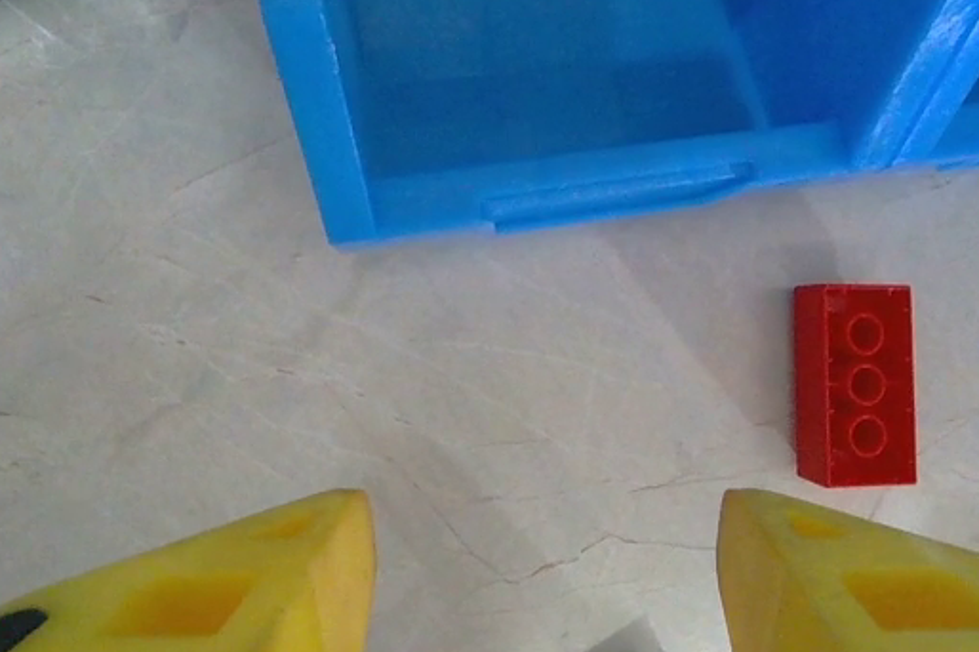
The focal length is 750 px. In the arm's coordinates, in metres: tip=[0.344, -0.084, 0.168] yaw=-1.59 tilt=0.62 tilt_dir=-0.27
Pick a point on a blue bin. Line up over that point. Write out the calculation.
Blue bin: pixel (557, 6)
Going straight down, the gripper lands at: (461, 426)
Gap right in the picture ~ 0.030 m
Gap up in the picture ~ 0.139 m
Picture right, in the arm's axes = (cos(yaw), sin(yaw)) = (cos(-1.59), sin(-1.59)) = (-0.019, -1.000)
Picture up, in the arm's axes = (-sin(yaw), cos(yaw)) = (1.000, -0.019)
Move = gap right * picture right + gap up * picture up = 0.030 * (-0.019, -1.000) + 0.139 * (1.000, -0.019) = (0.138, -0.033) m
Target = tip + move = (0.344, -0.084) + (0.138, -0.033) = (0.482, -0.117) m
Length of the move = sqrt(0.138**2 + (-0.033)**2) = 0.142 m
Lined up already (within 0.02 m)? 0.142 >= 0.02, so no
